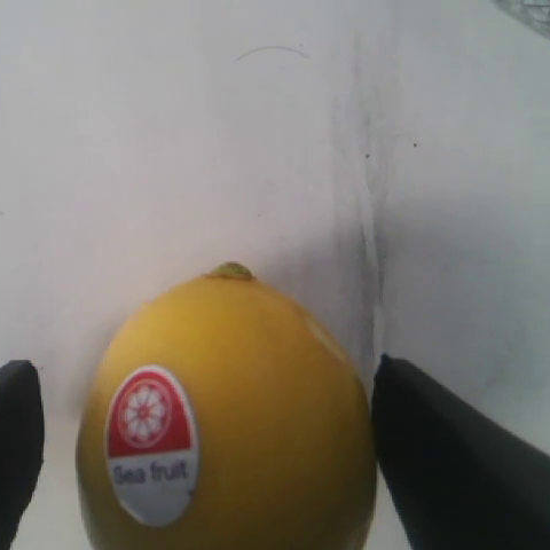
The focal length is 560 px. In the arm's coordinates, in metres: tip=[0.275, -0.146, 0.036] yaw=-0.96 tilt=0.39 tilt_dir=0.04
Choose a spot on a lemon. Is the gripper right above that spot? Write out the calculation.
Lemon: at (224, 435)
Where the gripper would land: (209, 399)
Gap right in the image ≈ -0.005 m (measured in the arm's xy plane; from this camera angle, the point appears right of the landing spot)
Gap up in the image ≈ 0.003 m
Image right, in the arm's axes = (cos(yaw), sin(yaw)) = (cos(-0.96), sin(-0.96)) = (0.574, -0.819)
Image up, in the arm's axes = (-sin(yaw), cos(yaw)) = (0.819, 0.574)
Move = gap right × image right + gap up × image up = -0.005 × (0.574, -0.819) + 0.003 × (0.819, 0.574) = (0.000, 0.006) m
Goal = tip + move = (0.275, -0.146) + (0.000, 0.006) = (0.275, -0.140) m
Distance to move = √(0.000² + 0.006²) = 0.006 m
Lined up (within 0.02 m)? 0.006 < 0.02, so yes
